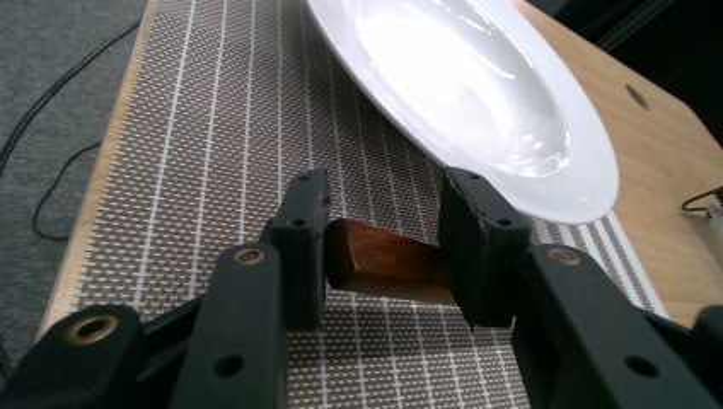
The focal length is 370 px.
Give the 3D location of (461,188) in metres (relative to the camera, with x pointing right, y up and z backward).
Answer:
(0.025, 0.004, -0.093)

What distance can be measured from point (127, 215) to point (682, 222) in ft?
1.400

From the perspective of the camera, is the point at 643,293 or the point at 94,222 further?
the point at 643,293

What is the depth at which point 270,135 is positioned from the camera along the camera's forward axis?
5.61 inches

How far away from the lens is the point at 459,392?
12.8cm

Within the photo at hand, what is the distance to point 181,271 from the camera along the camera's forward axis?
0.338 ft

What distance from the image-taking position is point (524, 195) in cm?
15.6

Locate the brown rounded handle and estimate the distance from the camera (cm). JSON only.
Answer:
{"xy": [384, 263], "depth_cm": 9.2}

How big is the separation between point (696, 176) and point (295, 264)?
557mm

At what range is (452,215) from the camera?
0.314 feet

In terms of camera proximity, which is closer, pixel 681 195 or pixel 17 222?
pixel 681 195

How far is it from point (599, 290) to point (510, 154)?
16.6cm

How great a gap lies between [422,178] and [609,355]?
0.128 metres

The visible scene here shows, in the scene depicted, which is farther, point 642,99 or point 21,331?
point 21,331

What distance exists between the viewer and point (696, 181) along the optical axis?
43.1 cm

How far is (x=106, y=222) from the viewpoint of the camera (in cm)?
10.0

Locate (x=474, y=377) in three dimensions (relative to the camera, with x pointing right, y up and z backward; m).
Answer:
(0.041, -0.063, -0.134)

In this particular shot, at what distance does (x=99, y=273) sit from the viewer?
0.093m
